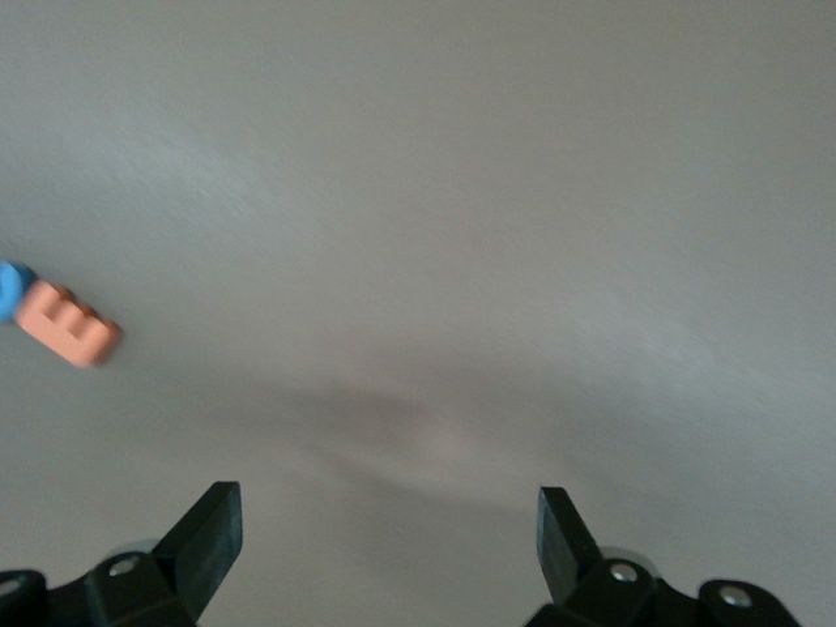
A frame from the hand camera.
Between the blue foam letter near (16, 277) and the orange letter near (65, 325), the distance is 0.026 m.
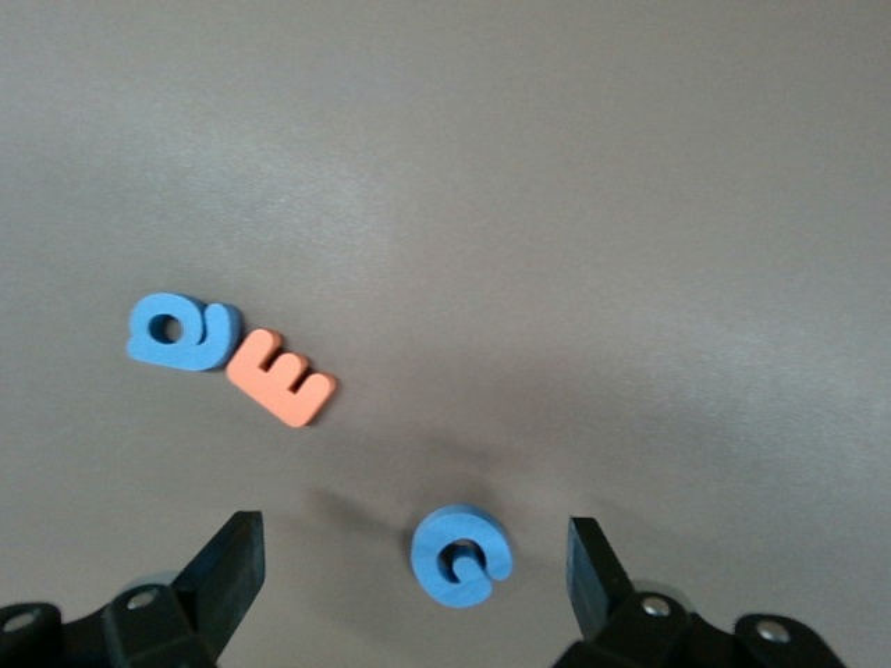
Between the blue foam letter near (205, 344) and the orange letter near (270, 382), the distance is 0.024 m.
